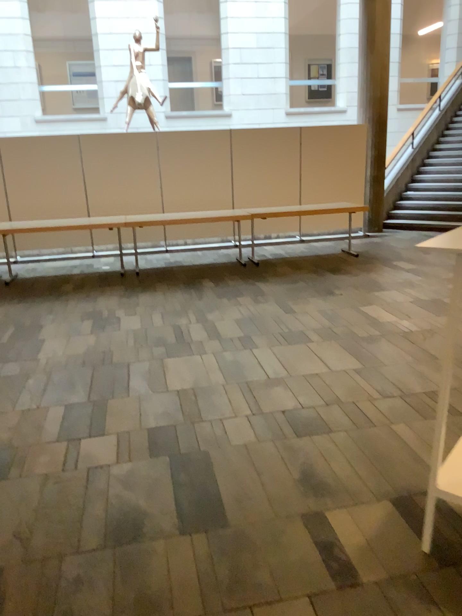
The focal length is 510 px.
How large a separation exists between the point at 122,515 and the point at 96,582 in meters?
0.37

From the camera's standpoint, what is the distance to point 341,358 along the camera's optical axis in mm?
3838

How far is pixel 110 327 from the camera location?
4.75 meters

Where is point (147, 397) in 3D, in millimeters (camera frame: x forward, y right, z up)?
(3342, -557, -594)

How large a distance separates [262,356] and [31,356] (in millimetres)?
1866

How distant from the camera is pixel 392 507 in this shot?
2209mm

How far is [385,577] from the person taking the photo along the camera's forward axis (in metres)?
1.84

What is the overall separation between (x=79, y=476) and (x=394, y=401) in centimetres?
187

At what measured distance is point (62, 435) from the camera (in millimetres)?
2900

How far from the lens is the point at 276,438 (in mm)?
2791

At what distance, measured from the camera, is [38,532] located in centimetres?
215

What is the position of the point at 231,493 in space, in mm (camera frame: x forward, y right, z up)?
(2350, -4, -860)

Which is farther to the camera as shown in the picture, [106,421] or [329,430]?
[106,421]

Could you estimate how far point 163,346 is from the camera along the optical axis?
4.24 m

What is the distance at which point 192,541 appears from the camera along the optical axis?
81.1 inches

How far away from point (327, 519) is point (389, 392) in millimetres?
1322

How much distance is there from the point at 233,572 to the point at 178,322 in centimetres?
311

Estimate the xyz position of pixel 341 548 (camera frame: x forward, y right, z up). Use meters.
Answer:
(1.98, 0.43, -0.94)

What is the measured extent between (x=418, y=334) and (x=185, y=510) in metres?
2.76
